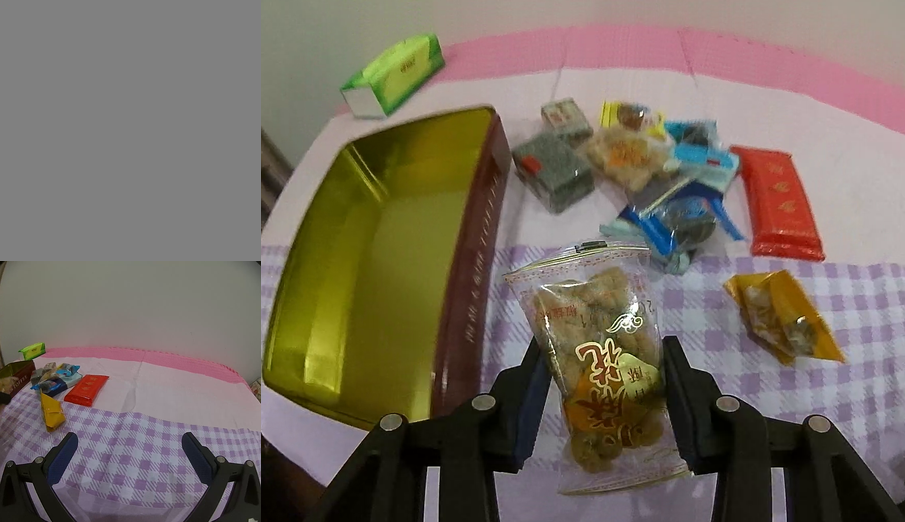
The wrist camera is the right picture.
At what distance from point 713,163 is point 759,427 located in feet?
0.64

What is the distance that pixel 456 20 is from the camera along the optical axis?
381 millimetres

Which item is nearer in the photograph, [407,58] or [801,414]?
[801,414]

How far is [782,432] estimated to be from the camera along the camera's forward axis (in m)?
0.06

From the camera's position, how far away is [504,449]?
0.07 m

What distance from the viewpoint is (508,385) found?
0.09 metres

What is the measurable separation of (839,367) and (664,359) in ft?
0.54

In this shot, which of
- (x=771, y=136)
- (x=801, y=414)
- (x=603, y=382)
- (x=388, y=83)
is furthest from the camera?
(x=388, y=83)

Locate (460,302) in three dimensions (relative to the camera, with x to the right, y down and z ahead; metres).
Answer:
(-0.068, 0.023, 0.167)

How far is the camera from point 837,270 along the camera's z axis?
0.19 metres

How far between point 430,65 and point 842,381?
59.0 cm

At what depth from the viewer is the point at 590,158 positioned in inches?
8.98

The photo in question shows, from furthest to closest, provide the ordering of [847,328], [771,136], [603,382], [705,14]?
[705,14]
[771,136]
[847,328]
[603,382]

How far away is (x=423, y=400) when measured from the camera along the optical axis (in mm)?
174

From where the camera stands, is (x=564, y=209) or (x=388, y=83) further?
(x=388, y=83)

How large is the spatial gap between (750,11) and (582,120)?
0.36 metres

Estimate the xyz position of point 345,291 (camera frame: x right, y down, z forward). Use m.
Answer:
(-0.206, 0.026, 0.217)

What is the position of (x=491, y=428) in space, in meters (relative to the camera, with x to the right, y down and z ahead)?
(-0.024, 0.043, 0.072)

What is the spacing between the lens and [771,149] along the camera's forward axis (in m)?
0.25

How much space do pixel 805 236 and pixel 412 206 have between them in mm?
320

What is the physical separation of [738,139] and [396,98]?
0.42 meters

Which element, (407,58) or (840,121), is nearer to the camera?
(840,121)

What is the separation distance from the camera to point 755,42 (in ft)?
1.18
